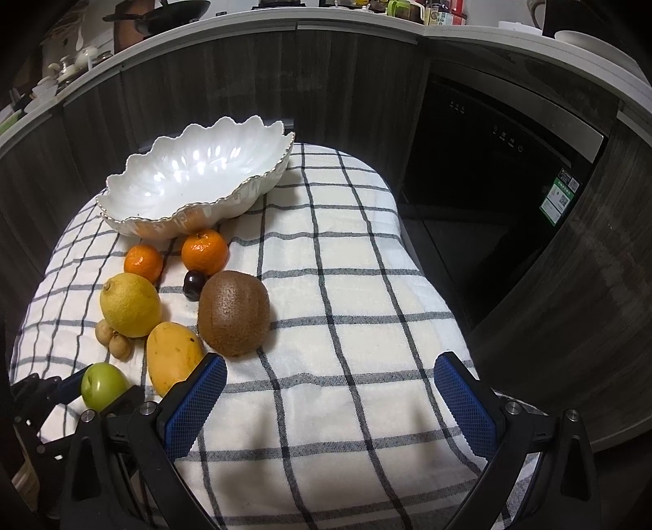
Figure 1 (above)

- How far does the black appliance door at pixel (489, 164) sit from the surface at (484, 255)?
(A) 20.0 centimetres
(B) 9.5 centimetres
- (A)
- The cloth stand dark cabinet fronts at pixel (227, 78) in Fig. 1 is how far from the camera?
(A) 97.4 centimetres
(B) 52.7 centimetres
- (B)
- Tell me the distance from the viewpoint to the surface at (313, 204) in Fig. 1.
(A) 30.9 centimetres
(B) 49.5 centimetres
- (A)
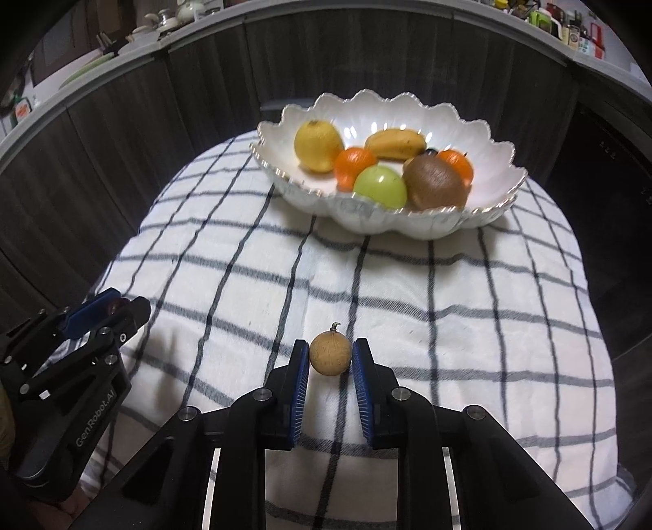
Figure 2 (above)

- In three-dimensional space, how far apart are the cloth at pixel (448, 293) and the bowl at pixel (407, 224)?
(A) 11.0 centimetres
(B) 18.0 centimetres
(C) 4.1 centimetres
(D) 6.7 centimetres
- (D)
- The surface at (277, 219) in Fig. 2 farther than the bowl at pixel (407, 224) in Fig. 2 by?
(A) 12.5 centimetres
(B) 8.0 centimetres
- (B)
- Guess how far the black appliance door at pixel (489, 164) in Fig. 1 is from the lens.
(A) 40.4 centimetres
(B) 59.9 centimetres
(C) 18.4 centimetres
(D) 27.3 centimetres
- (A)
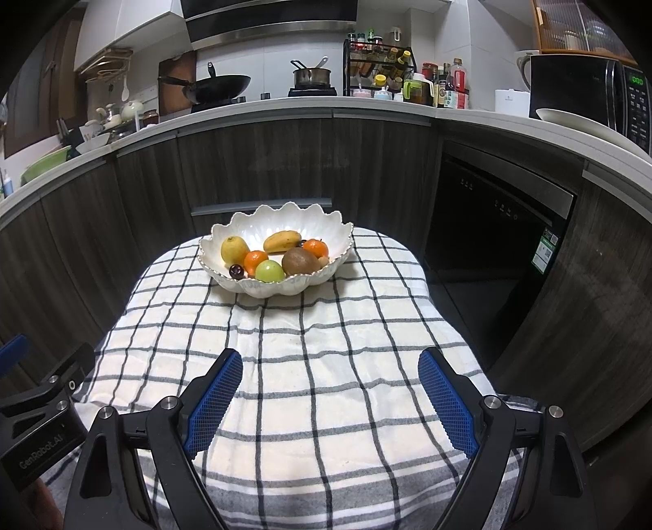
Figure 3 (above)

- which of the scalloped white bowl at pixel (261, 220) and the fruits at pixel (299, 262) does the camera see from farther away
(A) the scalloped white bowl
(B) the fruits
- (A)
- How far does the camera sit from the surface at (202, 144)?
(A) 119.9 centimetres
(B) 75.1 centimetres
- (B)
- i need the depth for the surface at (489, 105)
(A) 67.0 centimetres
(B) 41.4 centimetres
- (A)
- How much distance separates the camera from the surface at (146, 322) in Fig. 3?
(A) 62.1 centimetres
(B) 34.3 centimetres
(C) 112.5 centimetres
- (B)
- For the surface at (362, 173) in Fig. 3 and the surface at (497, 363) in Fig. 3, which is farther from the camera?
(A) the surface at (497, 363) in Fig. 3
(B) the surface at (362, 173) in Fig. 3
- (B)
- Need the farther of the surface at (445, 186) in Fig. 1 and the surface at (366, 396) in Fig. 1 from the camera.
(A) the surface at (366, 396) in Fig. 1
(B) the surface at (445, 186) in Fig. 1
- (B)
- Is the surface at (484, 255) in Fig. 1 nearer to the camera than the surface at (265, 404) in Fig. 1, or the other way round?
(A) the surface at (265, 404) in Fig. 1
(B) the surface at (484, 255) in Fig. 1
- (A)
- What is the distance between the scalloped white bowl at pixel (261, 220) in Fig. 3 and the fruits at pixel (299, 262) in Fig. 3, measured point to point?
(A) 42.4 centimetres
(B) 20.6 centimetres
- (B)
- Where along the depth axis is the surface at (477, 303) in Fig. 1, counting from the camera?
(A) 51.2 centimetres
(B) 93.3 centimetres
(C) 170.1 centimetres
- (A)
